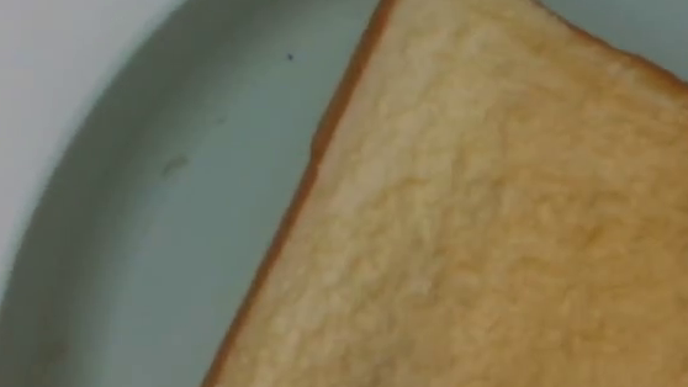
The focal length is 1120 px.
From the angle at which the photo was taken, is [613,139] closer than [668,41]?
Yes

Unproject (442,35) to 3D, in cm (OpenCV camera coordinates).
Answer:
(1.5, -2.4, 17.0)

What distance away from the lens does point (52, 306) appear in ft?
0.559

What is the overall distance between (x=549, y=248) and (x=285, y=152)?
0.150 ft

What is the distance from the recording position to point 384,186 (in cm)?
16.8

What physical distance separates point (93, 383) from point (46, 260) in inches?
0.86

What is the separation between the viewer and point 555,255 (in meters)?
0.170

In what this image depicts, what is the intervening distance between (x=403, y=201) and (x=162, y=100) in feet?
0.132

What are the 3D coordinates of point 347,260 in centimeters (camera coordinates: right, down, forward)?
(0.0, 1.0, 16.6)

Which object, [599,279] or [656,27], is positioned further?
[656,27]

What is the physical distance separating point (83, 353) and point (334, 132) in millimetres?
52

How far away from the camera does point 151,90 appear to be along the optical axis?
171 mm

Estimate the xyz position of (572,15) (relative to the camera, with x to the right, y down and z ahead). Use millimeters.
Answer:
(39, -31, 191)

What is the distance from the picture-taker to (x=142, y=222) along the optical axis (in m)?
0.179

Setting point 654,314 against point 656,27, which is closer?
point 654,314

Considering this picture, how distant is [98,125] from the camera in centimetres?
16.5

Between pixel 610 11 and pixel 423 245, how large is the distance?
0.193ft

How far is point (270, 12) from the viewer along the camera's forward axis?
0.180m

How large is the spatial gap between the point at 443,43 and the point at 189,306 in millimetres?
58

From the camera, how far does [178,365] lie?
0.179 meters

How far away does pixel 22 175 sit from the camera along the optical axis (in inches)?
7.15
